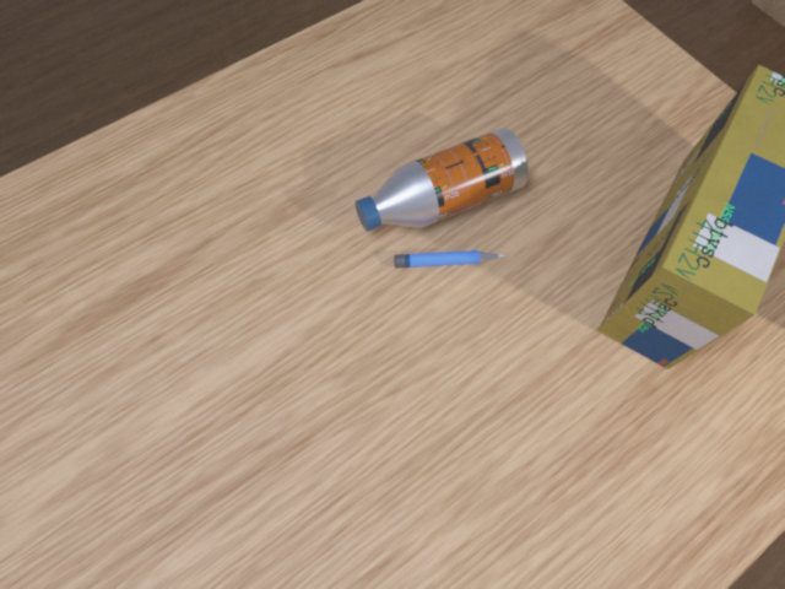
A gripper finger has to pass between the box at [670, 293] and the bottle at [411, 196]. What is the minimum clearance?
122 millimetres.
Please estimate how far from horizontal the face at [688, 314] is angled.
90°.
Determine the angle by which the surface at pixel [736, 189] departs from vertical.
90°.
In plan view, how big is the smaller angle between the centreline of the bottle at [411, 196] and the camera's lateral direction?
26°.
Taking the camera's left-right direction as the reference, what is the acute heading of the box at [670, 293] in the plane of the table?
58°.
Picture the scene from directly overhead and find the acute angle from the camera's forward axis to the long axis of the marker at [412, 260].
82°.
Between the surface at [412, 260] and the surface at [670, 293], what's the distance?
215 millimetres.
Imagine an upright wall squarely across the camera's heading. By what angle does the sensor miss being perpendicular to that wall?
24°.
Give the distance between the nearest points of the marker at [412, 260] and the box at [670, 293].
105 millimetres.
